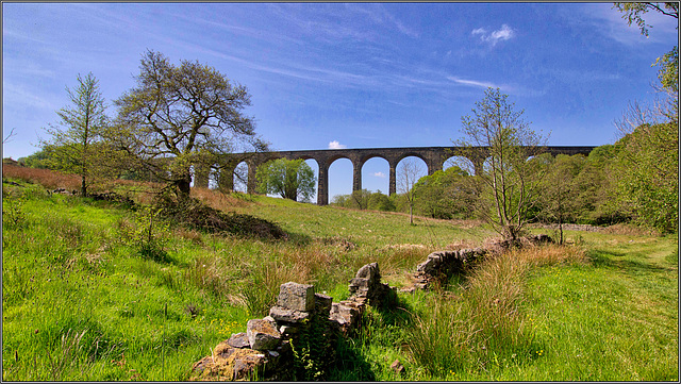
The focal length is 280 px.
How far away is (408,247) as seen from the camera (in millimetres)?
11516

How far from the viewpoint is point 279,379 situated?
276 centimetres

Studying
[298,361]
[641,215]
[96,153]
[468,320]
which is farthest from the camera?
[96,153]

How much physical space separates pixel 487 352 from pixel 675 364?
6.87 feet

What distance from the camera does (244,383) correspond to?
2.33 m

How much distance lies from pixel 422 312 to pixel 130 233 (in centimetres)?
665

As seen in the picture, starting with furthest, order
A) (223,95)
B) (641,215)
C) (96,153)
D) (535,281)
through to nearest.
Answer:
1. (223,95)
2. (96,153)
3. (641,215)
4. (535,281)

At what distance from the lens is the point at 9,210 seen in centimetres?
674

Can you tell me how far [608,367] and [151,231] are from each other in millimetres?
8825

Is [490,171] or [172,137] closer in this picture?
[490,171]

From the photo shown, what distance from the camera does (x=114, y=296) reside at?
4086 millimetres

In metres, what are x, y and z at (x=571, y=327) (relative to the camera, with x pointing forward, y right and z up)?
(4.47, 3.64, -2.12)

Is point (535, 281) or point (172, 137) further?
point (172, 137)

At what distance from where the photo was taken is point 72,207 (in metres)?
10.6

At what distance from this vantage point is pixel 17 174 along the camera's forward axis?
15.5m

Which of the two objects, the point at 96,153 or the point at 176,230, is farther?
the point at 96,153

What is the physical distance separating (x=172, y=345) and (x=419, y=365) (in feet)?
9.79

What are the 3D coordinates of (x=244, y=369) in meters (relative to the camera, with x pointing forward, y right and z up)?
(2.48, -0.84, -1.55)

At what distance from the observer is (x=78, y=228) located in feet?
22.6

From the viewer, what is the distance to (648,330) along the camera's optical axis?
447 centimetres

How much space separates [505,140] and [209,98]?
44.6 ft

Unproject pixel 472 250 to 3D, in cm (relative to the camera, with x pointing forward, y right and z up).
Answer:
(955, 445, -196)

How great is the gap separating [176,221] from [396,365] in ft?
34.5
